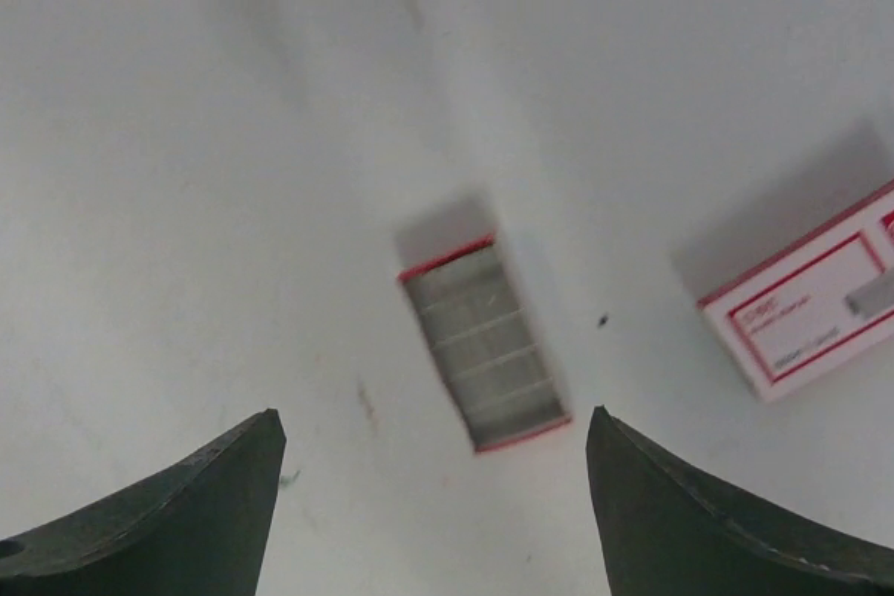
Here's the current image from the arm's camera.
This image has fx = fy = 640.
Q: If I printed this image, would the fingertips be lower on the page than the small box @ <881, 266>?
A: yes
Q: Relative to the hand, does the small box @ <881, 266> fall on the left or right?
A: right
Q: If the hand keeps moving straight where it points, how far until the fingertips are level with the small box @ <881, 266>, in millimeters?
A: around 54 mm
